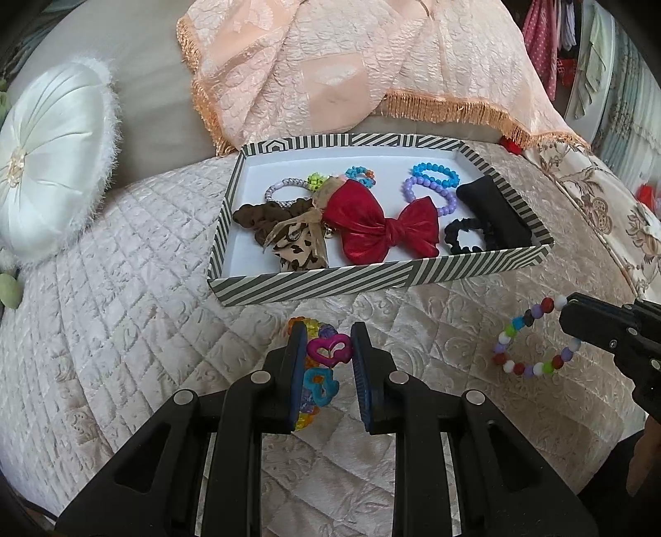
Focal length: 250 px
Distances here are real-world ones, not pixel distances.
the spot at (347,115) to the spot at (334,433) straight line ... 418 mm
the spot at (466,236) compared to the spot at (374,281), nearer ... The spot at (374,281)
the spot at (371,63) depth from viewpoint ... 295 mm
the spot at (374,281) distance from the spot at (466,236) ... 130 mm
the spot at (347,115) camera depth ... 358 mm
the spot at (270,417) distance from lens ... 67 mm
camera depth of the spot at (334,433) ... 133 mm
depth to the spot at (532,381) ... 138 mm
